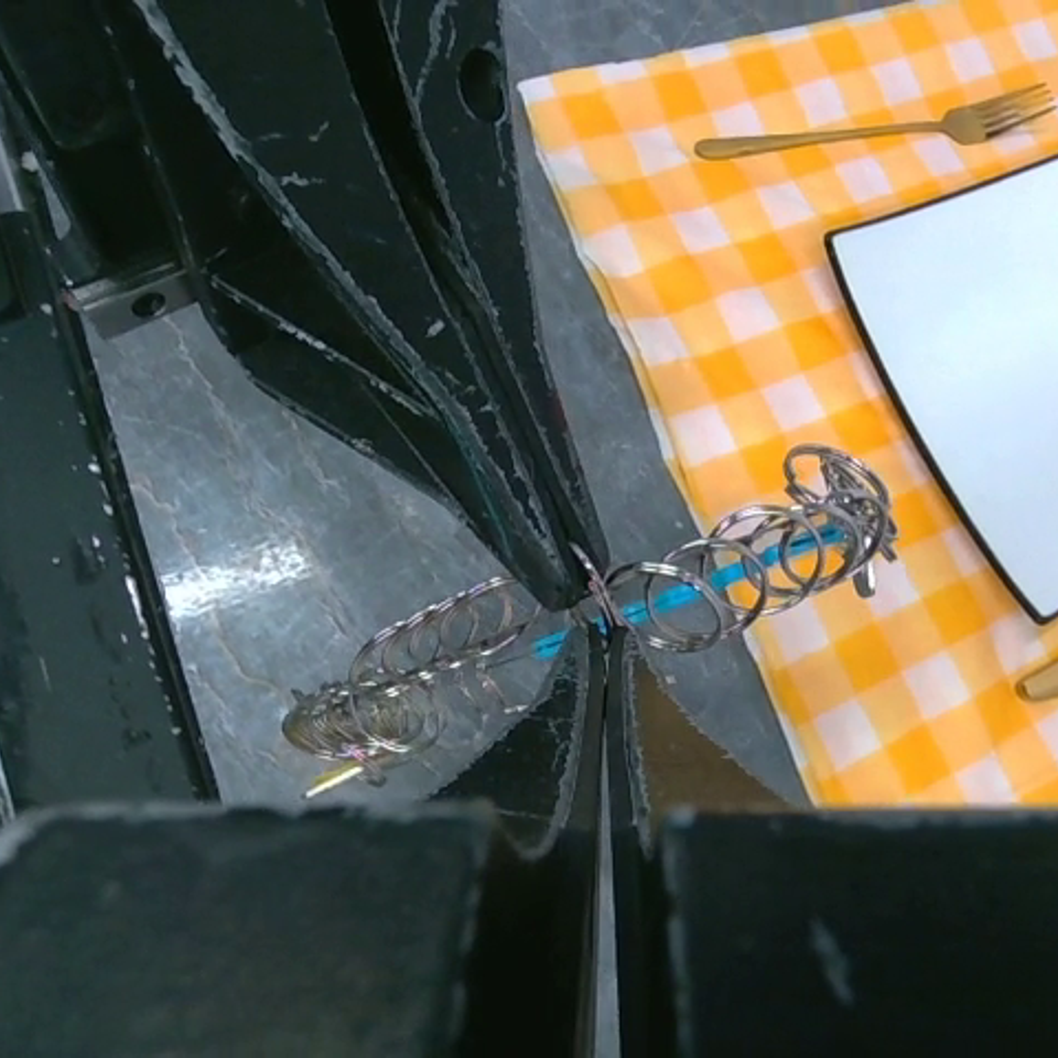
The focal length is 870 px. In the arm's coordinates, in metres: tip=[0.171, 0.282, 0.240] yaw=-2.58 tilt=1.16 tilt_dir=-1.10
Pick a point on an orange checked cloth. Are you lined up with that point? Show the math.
Orange checked cloth: at (895, 699)
Where the gripper would land if it went straight down: (512, 732)
Gap right in the picture ≈ 0.174 m
Gap up in the picture ≈ 0.015 m
Picture right, in the arm's axes = (cos(yaw), sin(yaw)) = (cos(-2.58), sin(-2.58)) = (-0.846, -0.533)
Picture up, in the arm's axes = (-sin(yaw), cos(yaw)) = (0.533, -0.846)
Move = gap right × picture right + gap up × picture up = 0.174 × (-0.846, -0.533) + 0.015 × (0.533, -0.846) = (-0.139, -0.105) m
Target = tip + move = (0.171, 0.282) + (-0.139, -0.105) = (0.032, 0.177) m
Length of the move = √((-0.139)² + (-0.105)²) = 0.174 m
Lined up (within 0.02 m)? 0.174 ≥ 0.02, so no
